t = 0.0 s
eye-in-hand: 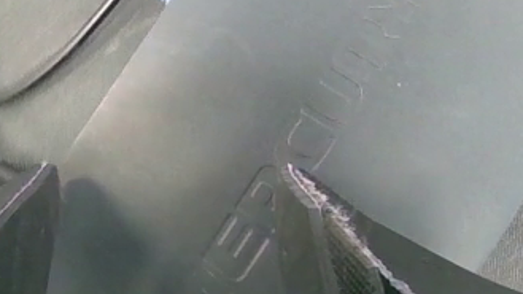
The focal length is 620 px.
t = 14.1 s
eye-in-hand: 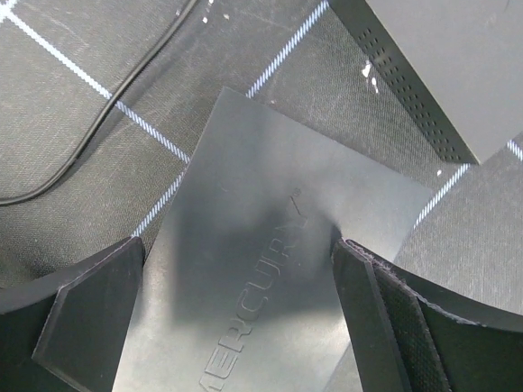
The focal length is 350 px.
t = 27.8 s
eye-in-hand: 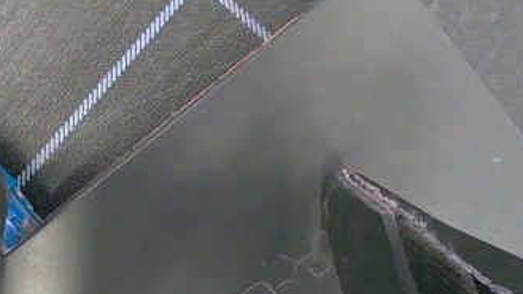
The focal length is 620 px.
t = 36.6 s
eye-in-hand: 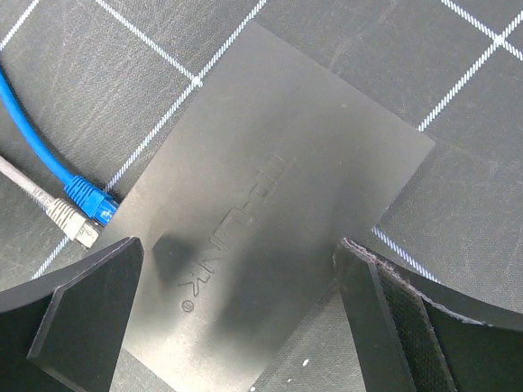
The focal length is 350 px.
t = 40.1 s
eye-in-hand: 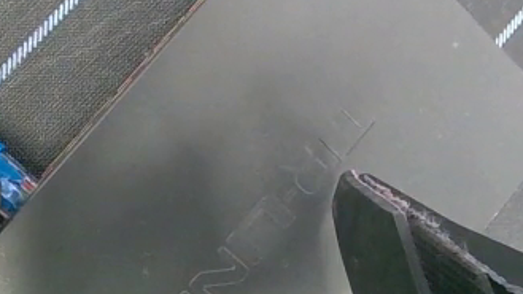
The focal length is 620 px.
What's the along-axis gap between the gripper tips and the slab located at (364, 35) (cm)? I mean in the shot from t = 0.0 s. That'd be 3.0 cm.
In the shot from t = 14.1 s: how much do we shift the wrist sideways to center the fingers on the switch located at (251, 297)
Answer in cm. 0.6 cm to the right, roughly.
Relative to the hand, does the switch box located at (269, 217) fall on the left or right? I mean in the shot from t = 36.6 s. Easy: right.
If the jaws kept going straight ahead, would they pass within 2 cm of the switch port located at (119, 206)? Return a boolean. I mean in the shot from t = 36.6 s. False
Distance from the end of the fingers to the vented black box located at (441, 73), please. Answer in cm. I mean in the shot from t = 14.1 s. It's 11.1 cm.
